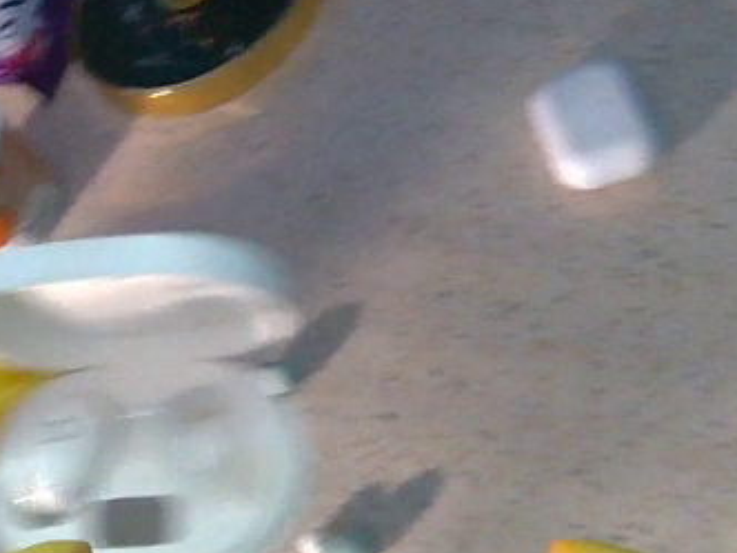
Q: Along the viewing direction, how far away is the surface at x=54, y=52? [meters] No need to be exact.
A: 0.51 m
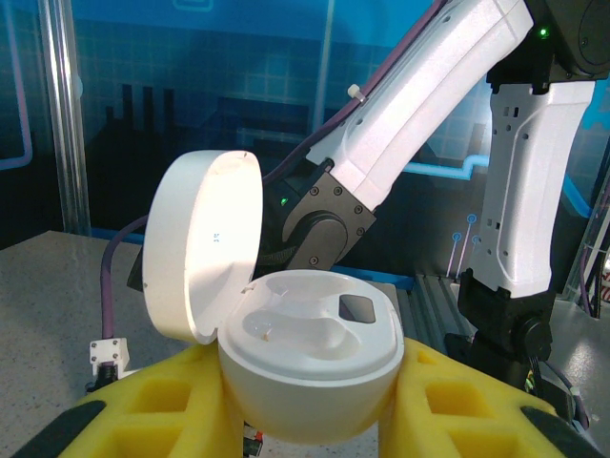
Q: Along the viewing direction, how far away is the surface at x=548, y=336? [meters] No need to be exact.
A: 0.37 m
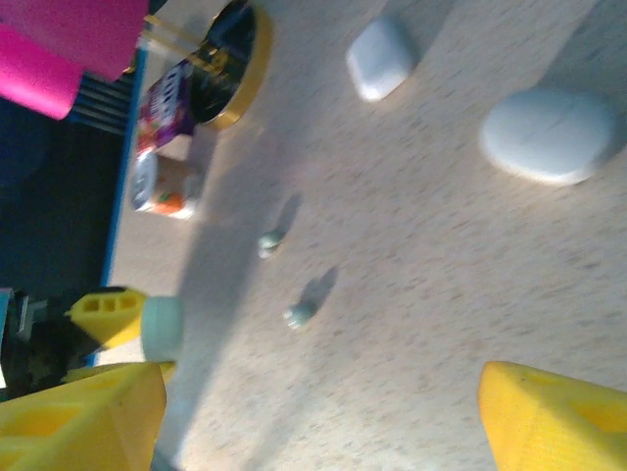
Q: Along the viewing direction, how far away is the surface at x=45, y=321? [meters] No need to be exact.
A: 0.25 m
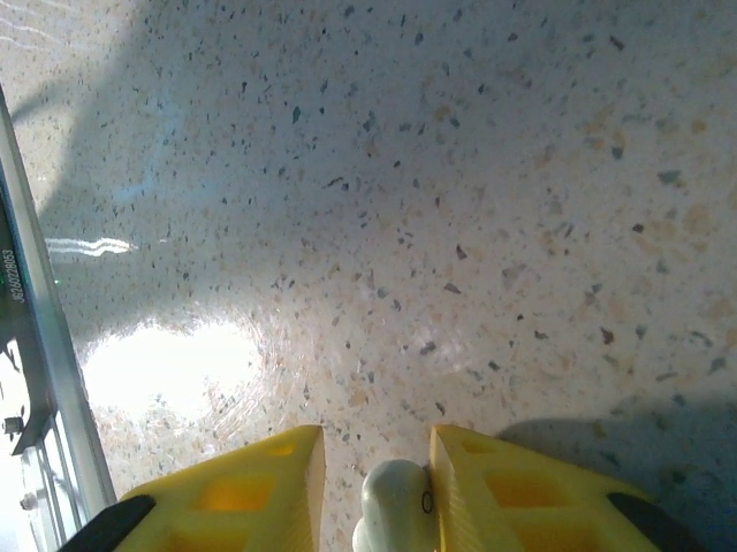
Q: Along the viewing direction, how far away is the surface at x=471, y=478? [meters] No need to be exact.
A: 0.07 m
